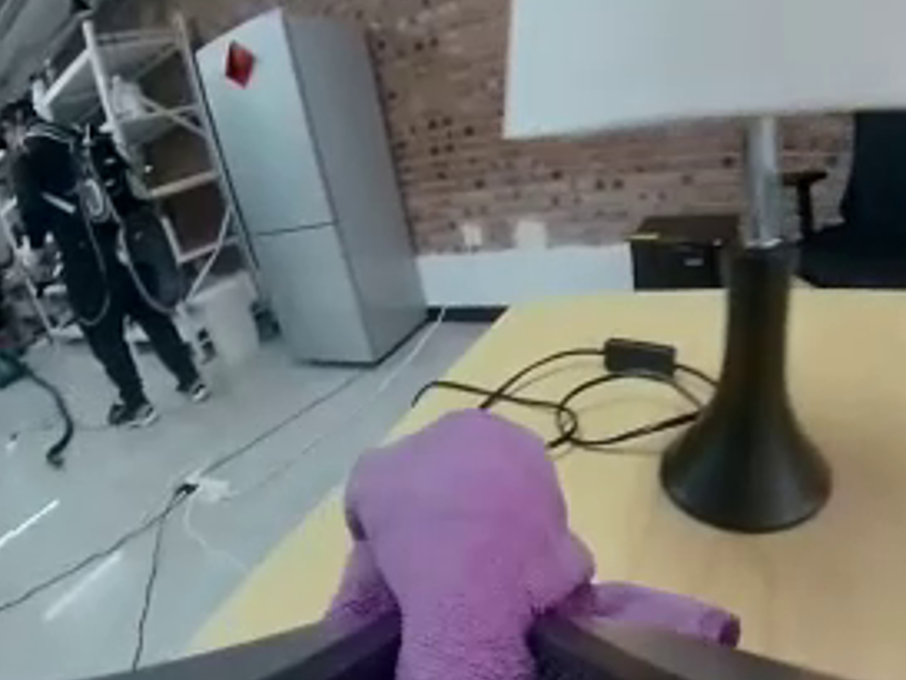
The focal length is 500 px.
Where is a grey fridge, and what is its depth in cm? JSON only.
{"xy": [290, 84], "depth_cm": 167.8}
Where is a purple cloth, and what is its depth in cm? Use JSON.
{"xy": [469, 548], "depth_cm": 10.2}
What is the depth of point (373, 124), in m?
2.096
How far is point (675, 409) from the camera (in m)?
0.338
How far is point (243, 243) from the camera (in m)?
2.983
